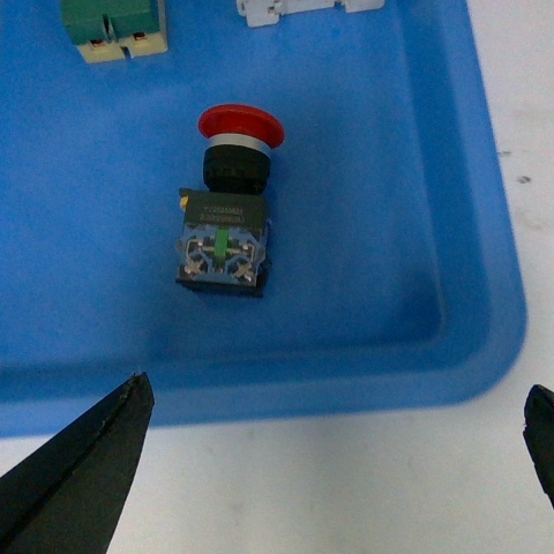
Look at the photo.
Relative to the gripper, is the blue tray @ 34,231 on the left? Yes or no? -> yes
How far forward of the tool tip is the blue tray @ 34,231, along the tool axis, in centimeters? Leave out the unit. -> 12.3
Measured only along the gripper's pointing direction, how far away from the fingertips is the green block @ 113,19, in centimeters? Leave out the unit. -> 16.1
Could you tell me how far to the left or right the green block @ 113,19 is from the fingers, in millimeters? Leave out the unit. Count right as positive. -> -87
